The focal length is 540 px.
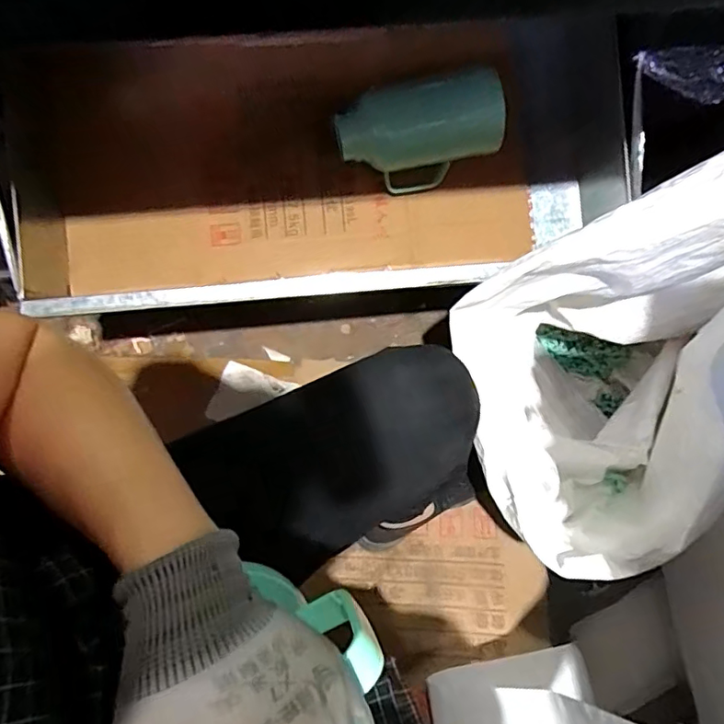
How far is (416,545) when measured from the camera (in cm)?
80.9

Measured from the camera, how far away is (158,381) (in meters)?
0.898

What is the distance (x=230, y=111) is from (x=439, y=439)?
563 mm

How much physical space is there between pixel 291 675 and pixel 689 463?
63.3 centimetres

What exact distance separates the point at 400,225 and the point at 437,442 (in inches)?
18.50

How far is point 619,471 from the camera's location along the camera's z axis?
2.677 ft

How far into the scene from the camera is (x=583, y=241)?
0.620 metres

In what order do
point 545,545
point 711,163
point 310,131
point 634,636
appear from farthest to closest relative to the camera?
point 634,636, point 310,131, point 545,545, point 711,163

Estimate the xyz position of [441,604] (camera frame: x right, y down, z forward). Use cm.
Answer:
(11.4, 35.1, 78.5)

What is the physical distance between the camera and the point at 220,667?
23.0cm

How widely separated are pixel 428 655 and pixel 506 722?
15.1 cm

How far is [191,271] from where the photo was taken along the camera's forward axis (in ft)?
2.641

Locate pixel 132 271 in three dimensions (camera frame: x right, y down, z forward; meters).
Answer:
(-0.336, -0.132, 0.788)

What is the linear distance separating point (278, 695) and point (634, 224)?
589mm

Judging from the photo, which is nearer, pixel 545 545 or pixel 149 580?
pixel 149 580

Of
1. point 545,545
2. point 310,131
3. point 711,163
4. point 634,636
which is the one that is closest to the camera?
point 711,163

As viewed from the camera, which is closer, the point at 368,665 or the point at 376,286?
the point at 368,665

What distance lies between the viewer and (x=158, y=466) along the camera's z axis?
0.963ft

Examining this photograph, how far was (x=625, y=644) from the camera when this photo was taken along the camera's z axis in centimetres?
90.9

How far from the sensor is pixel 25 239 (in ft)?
2.427

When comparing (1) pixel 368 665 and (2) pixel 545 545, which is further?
(2) pixel 545 545

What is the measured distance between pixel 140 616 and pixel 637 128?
763mm

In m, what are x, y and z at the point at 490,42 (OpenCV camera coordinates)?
(0.175, -0.435, 0.725)
